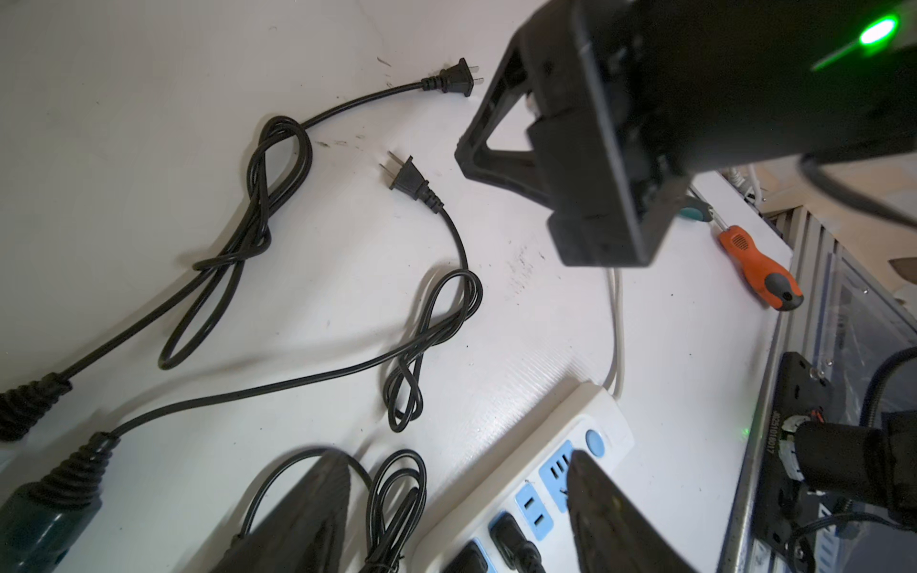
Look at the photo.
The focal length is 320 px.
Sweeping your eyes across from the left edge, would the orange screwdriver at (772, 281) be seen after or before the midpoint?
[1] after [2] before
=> 1
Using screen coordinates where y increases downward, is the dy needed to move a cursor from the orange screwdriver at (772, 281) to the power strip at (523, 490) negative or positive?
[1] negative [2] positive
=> 2
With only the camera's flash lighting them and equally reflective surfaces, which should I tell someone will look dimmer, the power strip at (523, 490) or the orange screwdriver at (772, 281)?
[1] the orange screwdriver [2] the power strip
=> 1
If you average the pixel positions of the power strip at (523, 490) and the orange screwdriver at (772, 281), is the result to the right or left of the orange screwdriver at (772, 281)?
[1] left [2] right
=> 1
